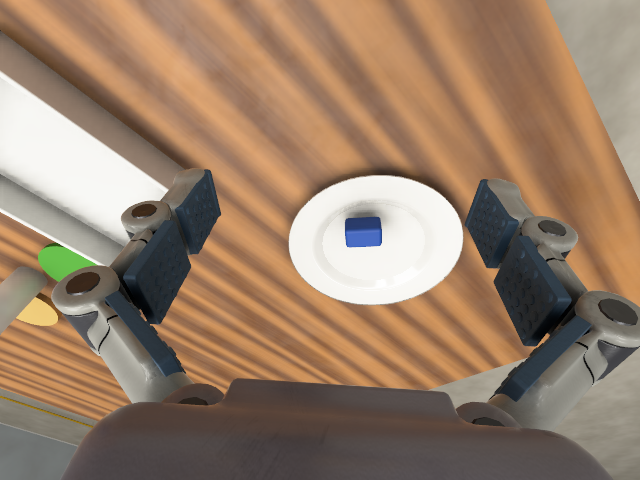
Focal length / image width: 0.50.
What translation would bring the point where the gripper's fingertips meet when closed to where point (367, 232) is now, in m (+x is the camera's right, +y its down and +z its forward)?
(0.042, 0.010, 0.214)

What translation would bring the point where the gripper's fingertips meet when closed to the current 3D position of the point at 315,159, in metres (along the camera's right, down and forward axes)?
(-0.014, -0.066, 0.209)

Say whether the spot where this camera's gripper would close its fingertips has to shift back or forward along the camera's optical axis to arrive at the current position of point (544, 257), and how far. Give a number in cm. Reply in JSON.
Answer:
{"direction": "back", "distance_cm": 4.4}

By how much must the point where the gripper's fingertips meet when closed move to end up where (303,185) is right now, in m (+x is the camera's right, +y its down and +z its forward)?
(-0.028, -0.043, 0.231)

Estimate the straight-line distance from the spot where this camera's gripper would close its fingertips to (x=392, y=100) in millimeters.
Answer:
207

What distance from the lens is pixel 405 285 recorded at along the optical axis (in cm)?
44.5

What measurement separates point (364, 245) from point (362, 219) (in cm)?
2.9

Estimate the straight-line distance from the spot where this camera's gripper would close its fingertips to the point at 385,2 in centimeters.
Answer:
20.9

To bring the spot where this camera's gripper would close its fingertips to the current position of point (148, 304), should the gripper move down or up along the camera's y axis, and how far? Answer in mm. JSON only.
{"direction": "down", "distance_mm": 37}

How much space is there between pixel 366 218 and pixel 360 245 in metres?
0.03

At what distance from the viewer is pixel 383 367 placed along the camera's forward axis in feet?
2.01

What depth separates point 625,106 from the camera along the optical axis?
3.575 ft

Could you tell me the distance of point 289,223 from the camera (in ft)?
1.33

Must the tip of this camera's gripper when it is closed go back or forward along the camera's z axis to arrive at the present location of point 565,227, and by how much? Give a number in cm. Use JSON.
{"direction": "back", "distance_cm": 3.5}

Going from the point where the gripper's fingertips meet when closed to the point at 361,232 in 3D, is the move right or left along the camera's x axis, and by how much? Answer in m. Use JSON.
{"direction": "right", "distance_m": 0.035}

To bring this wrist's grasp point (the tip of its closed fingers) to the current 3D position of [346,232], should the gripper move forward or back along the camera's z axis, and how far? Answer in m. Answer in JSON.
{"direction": "forward", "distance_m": 0.217}

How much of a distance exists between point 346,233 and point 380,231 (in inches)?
1.43

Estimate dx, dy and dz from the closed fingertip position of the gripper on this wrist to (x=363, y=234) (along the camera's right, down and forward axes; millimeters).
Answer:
(38, 13, 216)

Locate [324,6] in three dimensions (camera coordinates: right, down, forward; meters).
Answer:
(0.004, -0.185, 0.261)

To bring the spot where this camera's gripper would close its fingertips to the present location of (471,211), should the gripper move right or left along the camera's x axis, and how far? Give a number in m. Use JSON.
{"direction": "right", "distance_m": 0.053}
